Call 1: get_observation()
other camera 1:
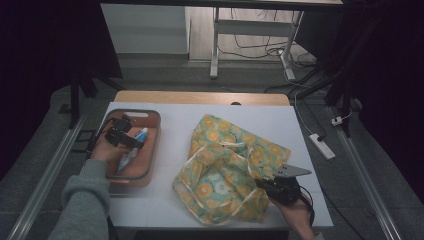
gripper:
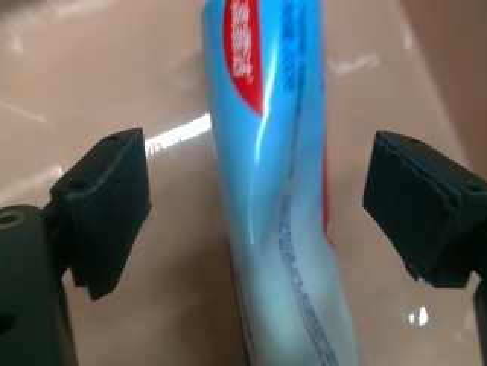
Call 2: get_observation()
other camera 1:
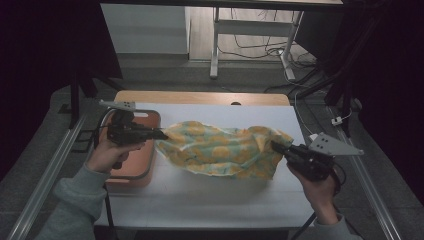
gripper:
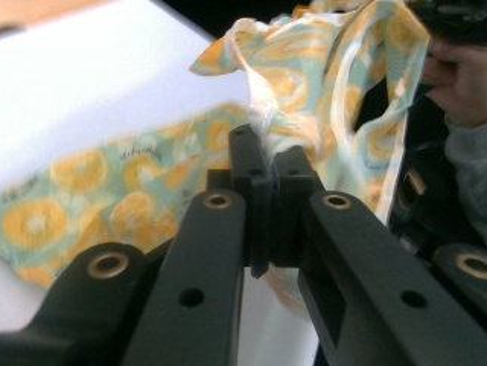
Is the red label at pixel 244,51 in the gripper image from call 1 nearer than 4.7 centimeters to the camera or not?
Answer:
No
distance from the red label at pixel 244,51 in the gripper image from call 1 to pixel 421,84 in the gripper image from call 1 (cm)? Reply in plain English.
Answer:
About 9.0 centimeters, straight-line.
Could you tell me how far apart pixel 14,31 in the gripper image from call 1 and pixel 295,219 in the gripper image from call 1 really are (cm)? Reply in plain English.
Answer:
Roughly 13.0 centimeters in a straight line.
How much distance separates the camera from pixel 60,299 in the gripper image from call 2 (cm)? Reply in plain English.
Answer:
About 5.5 centimeters.
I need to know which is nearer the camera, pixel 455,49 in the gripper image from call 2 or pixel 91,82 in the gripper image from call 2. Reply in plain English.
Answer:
Pixel 455,49 in the gripper image from call 2 is closer.
